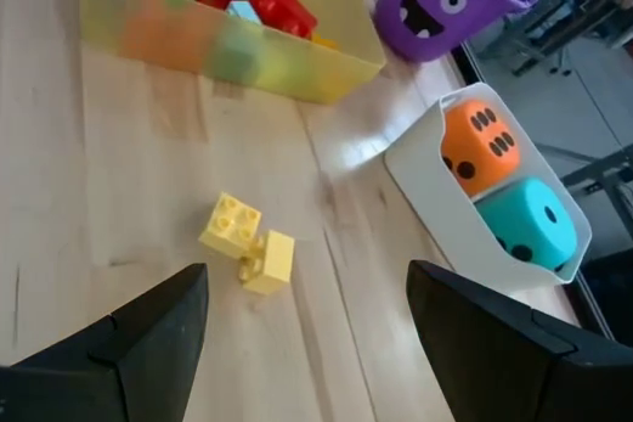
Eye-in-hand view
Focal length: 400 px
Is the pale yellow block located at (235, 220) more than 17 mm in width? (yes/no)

Yes

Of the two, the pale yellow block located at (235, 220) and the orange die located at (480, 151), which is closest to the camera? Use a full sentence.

When the pale yellow block located at (235, 220) and the orange die located at (480, 151) are compared by distance to the camera, the closer is the pale yellow block.

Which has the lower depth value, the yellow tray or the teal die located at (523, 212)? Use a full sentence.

Between the teal die located at (523, 212) and the yellow tray, the nearer to the camera turns out to be the yellow tray.

